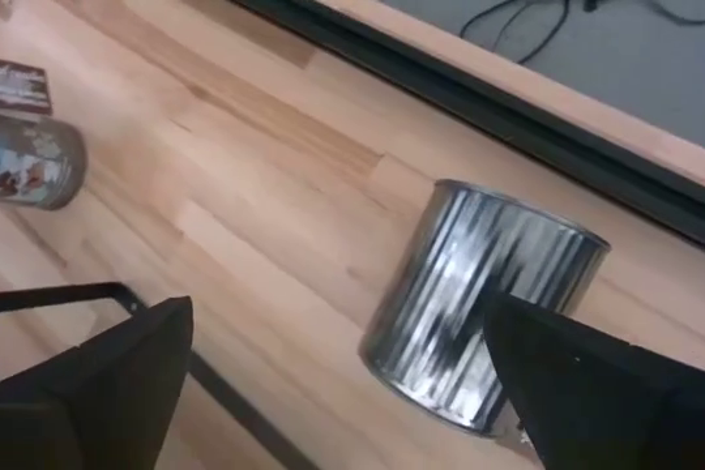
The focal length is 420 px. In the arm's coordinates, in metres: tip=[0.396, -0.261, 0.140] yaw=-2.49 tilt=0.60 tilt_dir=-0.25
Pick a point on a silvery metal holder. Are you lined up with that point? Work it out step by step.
Silvery metal holder: pixel (492, 247)
Where the gripper would land if it went straight down: (400, 297)
Error right in the picture ≈ 0.037 m
Error up in the picture ≈ 0.021 m
Picture right, in the arm's axes = (cos(yaw), sin(yaw)) = (cos(-2.49), sin(-2.49)) = (-0.795, -0.606)
Picture up, in the arm's axes = (-sin(yaw), cos(yaw)) = (0.606, -0.795)
Move = error right × picture right + error up × picture up = 0.037 × (-0.795, -0.606) + 0.021 × (0.606, -0.795) = (-0.017, -0.039) m
Goal = tip + move = (0.396, -0.261) + (-0.017, -0.039) = (0.379, -0.300) m
Distance to move = √((-0.017)² + (-0.039)²) = 0.043 m
Lined up (within 0.02 m)? 0.043 ≥ 0.02, so no
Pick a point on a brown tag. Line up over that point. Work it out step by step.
Brown tag: pixel (13, 82)
Where the gripper would land if it went straight down: (400, 297)
Error right in the picture ≈ -0.257 m
Error up in the picture ≈ 0.141 m
Picture right, in the arm's axes = (cos(yaw), sin(yaw)) = (cos(-2.49), sin(-2.49)) = (-0.795, -0.606)
Picture up, in the arm's axes = (-sin(yaw), cos(yaw)) = (0.606, -0.795)
Move = error right × picture right + error up × picture up = -0.257 × (-0.795, -0.606) + 0.141 × (0.606, -0.795) = (0.290, 0.044) m
Goal = tip + move = (0.396, -0.261) + (0.290, 0.044) = (0.686, -0.217) m
Distance to move = √(0.290² + 0.044²) = 0.293 m
Already lined up (within 0.02 m)? 0.293 ≥ 0.02, so no
